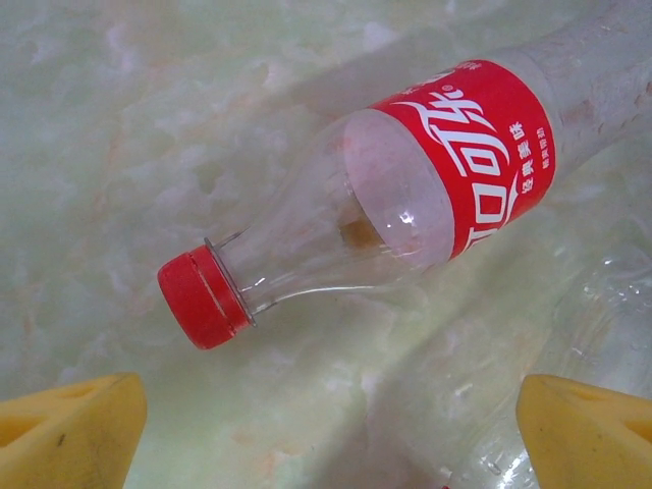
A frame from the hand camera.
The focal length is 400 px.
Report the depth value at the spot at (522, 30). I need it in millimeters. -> about 216 mm
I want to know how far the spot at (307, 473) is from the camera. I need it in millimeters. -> about 144 mm
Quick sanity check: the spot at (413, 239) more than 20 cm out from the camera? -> no
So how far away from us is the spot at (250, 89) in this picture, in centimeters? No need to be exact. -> about 18 cm
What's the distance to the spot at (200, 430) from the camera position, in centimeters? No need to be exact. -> about 14 cm
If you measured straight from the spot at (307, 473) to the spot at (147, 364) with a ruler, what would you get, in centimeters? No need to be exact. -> about 7 cm
